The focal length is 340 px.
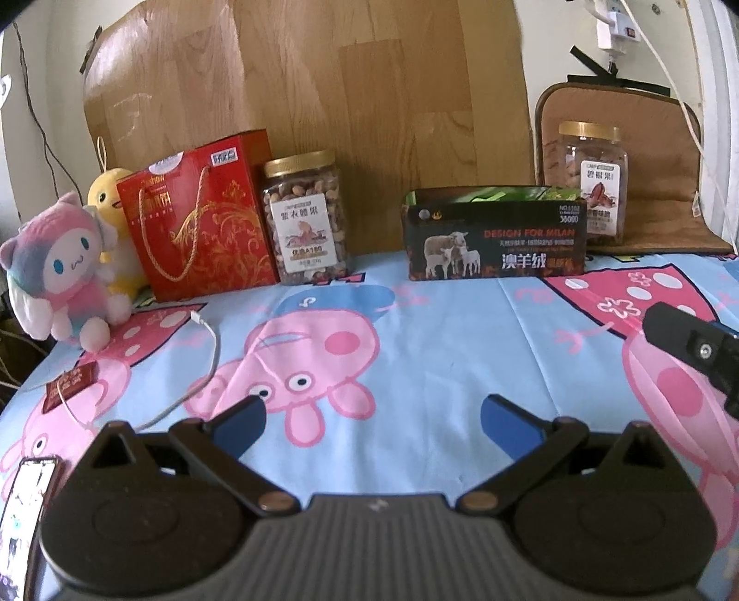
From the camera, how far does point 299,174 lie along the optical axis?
0.35 metres

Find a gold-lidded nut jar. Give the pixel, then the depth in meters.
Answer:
(305,217), 0.367 meters

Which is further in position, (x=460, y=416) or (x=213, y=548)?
(x=460, y=416)

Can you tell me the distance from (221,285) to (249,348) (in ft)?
0.58

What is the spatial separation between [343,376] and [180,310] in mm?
273

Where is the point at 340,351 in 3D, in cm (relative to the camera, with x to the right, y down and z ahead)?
(-2.9, 2.6, 27.4)

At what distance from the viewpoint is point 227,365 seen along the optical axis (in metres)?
0.28

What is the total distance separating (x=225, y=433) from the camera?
0.317 ft

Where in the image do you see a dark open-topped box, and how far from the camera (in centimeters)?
(494, 234), 32.7 centimeters

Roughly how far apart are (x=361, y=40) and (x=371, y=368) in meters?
0.43

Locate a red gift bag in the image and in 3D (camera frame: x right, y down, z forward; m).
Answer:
(203,217), at (-0.212, -0.123, 0.372)

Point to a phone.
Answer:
(26, 509)

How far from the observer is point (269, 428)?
0.21m

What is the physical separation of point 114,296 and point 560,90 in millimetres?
700

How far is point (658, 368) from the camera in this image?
0.19m

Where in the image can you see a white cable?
[216,349]

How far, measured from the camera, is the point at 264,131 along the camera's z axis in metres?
0.40

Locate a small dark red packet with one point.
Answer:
(69,386)

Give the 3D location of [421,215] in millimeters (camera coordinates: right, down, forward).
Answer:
(45, -103, 333)

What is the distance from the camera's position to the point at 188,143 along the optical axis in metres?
0.44

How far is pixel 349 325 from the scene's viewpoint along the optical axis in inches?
12.04

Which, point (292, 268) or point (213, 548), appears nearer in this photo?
point (213, 548)

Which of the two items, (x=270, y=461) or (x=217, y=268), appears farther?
(x=217, y=268)
